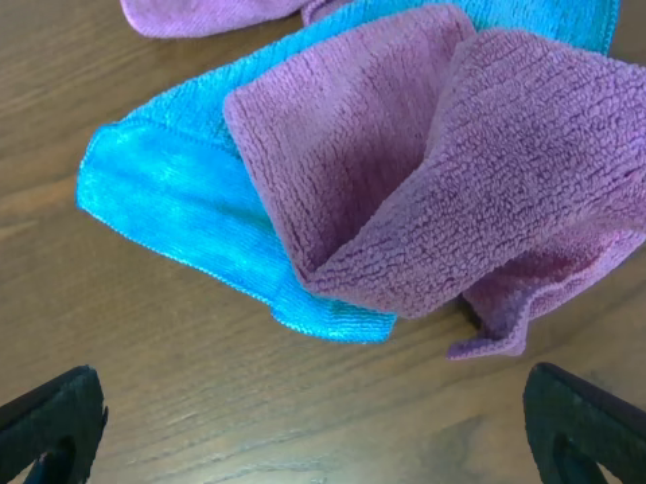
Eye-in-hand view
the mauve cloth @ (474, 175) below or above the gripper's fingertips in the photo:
above
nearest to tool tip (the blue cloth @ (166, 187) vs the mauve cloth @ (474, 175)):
mauve cloth
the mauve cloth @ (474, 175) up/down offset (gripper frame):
0.031 m up
